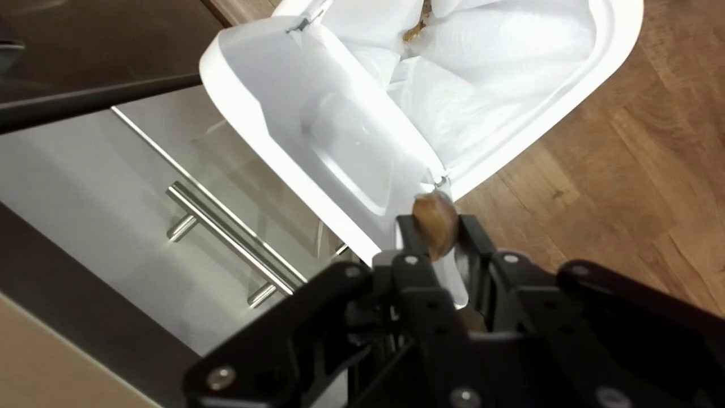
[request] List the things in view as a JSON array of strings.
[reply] ["black gripper", "brownish-orange object", "white bin with open lid", "white liner", "metal bar handle", "grey drawer or cabinet front", "wood-look floor"]
[request] Pick the nearer of the point at column 435, row 220 and the surface at column 156, row 260. Format: JSON
[reply] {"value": "point at column 435, row 220"}
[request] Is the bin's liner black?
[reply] No, it's white.
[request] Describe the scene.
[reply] A black gripper holds a small brownish-orange object near an open white bin with a white liner. The bin stands on a brown wood-look floor. Beside it is a grey drawer or cabinet front with a metal bar handle.
[request] Give the depth of the surface at column 105, row 278 relative to the camera. I need it in millimeters. Format: JSON
[reply] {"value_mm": 221}
[request] Please tell me the depth of the surface at column 98, row 328 as seen from the camera. I need it in millimeters. Format: JSON
[reply] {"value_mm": 189}
[request] In this picture, how far from the camera is the folded white liner at column 500, row 59? I need it in millimeters. Format: JSON
[reply] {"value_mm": 656}
